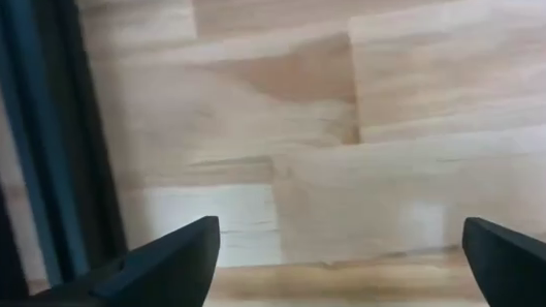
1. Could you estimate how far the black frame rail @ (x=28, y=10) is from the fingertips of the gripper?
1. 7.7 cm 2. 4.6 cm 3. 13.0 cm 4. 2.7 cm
3
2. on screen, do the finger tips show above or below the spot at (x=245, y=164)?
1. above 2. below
2
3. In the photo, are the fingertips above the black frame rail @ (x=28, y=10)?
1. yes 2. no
2
